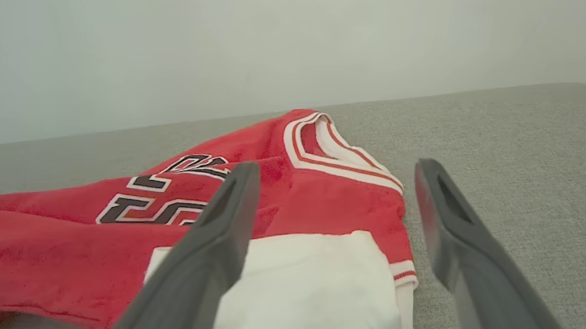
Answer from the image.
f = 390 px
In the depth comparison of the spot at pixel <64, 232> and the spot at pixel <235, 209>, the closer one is the spot at pixel <235, 209>.
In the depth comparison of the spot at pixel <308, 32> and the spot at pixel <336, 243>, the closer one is the spot at pixel <336, 243>.
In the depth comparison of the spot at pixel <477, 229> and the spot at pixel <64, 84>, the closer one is the spot at pixel <477, 229>.
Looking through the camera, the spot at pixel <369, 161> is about 32.1 cm away.
